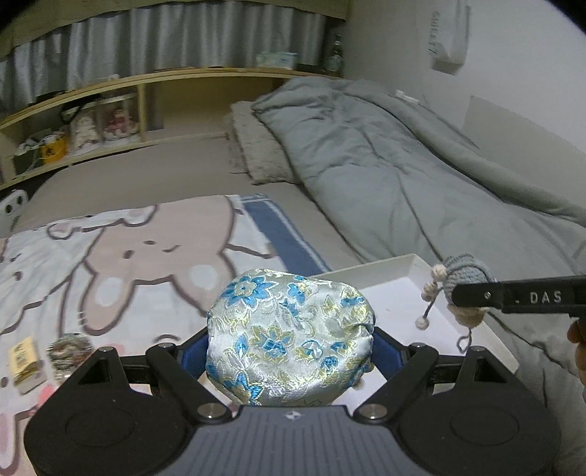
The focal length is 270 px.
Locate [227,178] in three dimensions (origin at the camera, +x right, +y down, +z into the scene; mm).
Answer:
(-196, -269, 785)

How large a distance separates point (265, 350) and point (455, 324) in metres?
0.39

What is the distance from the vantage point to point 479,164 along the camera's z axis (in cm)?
55.6

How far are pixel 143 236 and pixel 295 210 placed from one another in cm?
36.3

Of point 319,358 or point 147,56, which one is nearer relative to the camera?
point 319,358

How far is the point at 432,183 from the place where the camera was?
19.90 inches

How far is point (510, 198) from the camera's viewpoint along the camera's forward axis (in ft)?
1.73

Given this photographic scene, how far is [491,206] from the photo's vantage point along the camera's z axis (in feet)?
1.48

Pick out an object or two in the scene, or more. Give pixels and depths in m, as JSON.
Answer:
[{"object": "cartoon blanket", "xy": [121, 256], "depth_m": 0.438}]

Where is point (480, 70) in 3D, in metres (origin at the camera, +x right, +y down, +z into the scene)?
(0.656, -0.683, 0.587)

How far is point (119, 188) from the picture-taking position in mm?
659

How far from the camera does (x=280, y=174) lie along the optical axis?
0.78 meters

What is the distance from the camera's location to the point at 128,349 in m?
0.31

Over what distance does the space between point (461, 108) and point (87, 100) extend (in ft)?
4.76

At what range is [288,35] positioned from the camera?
1.02 metres

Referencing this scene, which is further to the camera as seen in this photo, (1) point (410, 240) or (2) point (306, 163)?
(2) point (306, 163)

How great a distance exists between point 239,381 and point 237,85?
4.571 feet

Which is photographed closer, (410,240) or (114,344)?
(114,344)
